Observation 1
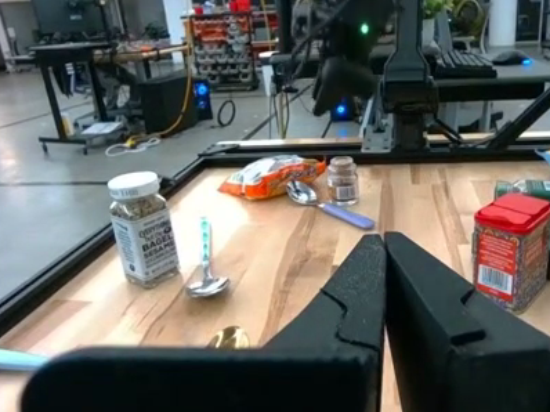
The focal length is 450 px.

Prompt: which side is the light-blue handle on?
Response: right

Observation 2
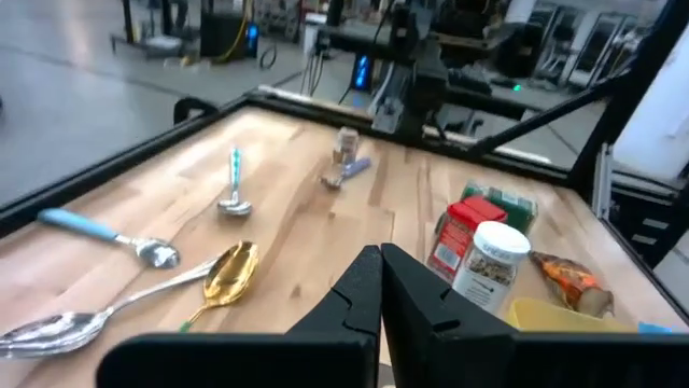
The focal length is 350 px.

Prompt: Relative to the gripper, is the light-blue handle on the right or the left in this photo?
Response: left

